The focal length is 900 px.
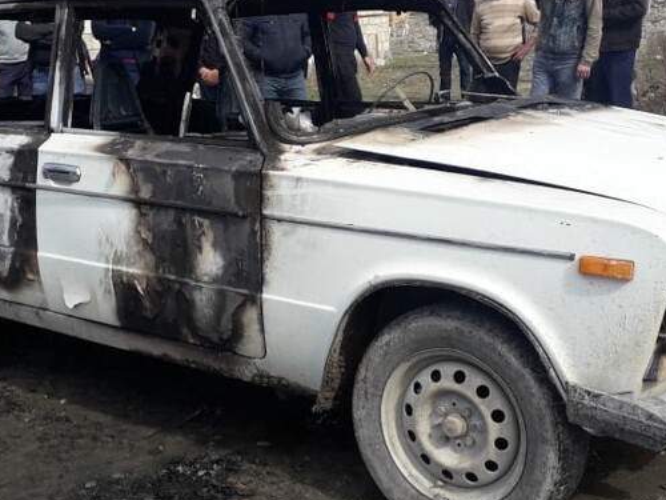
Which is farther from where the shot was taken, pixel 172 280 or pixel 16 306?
pixel 16 306

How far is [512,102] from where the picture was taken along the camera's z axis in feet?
12.9

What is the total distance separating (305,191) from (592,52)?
4.87 m

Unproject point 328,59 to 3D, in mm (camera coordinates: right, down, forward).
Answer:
(-24, -977, 4565)

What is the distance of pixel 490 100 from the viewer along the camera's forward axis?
408 cm

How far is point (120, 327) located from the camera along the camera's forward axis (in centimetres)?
361

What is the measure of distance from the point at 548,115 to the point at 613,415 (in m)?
1.53

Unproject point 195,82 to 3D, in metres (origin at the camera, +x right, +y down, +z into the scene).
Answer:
(-0.62, -0.75, 3.98)

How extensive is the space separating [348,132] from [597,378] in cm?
125

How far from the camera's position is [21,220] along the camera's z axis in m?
3.77

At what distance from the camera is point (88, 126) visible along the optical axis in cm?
381

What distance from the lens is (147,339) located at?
357cm

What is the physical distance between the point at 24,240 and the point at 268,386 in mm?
1289

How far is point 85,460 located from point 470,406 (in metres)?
1.63

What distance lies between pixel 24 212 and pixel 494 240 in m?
2.10

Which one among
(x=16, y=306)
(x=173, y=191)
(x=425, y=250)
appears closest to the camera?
(x=425, y=250)

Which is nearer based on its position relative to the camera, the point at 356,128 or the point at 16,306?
the point at 356,128

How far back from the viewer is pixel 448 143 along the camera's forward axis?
3.10 m

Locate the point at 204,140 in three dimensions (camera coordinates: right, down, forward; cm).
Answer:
(-48, -40, 330)

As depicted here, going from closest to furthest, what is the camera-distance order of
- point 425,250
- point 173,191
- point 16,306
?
point 425,250, point 173,191, point 16,306

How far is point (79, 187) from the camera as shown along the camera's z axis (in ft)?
11.6

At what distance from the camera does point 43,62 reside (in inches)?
187
